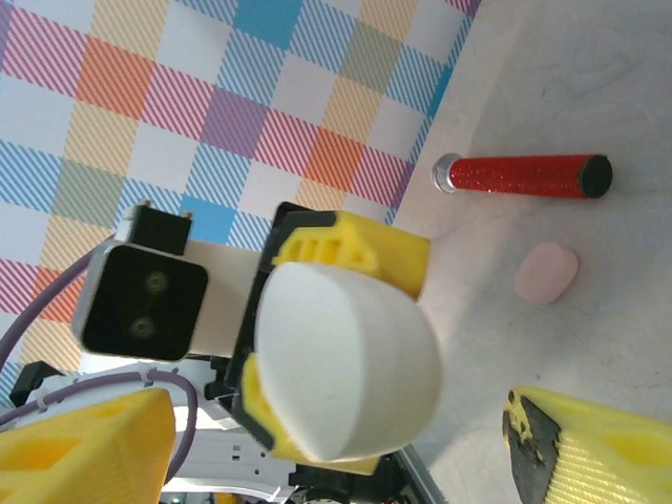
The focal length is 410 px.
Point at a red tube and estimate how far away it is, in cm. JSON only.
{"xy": [582, 175], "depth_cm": 34.6}
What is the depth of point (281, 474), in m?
0.460
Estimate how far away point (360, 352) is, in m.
0.079
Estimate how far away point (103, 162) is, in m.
0.614
